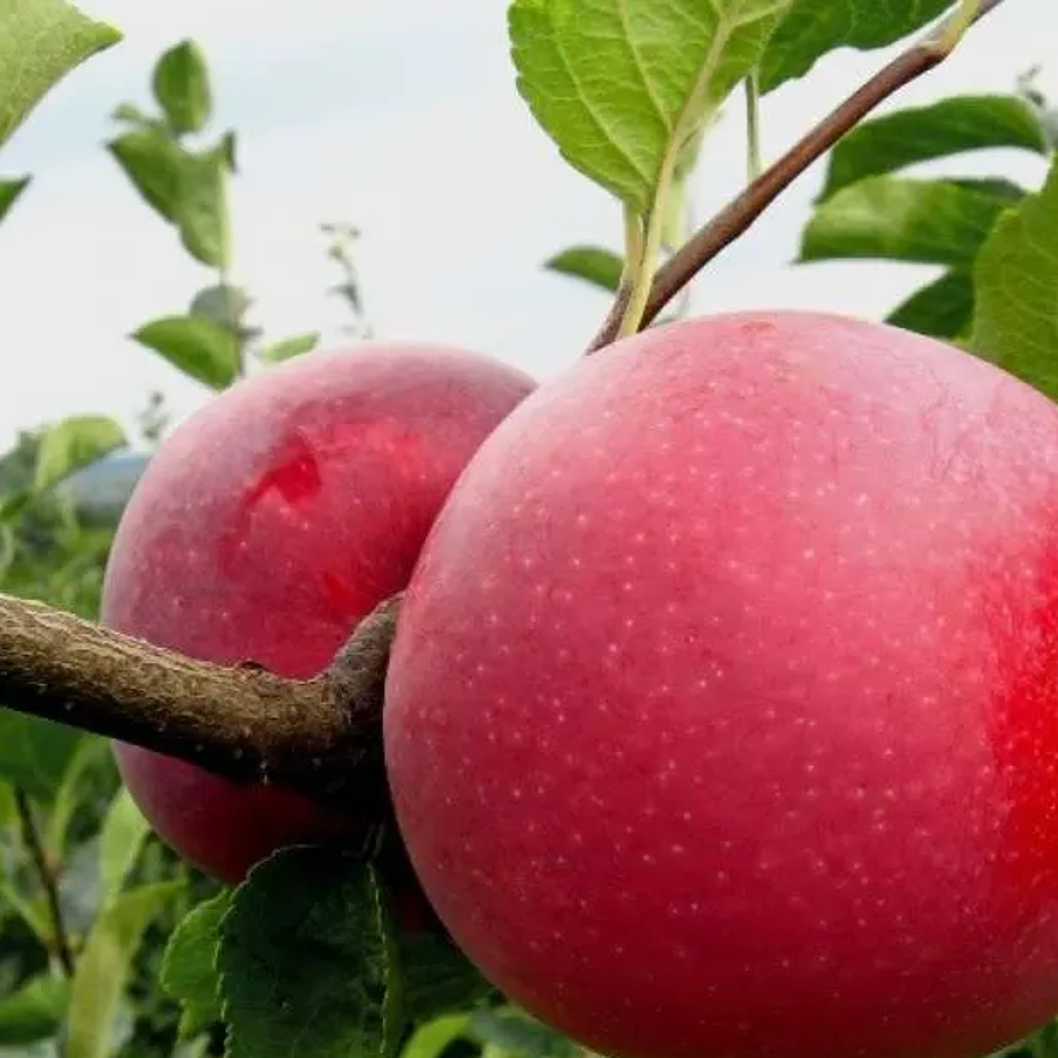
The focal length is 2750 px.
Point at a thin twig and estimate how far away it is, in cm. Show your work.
Pixel: (45, 881)
Opposite edges: (19, 788), (70, 975)
Apparent span = sqrt((70 - 19)^2 + (975 - 788)^2) = 194 px
True span ≈ 3.9 cm
Depth = focal length * true span / apparent span = 2750 * 3.9 / 194 = 55.3 cm
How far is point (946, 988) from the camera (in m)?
0.275
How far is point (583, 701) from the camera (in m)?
0.271
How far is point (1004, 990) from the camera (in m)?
0.279
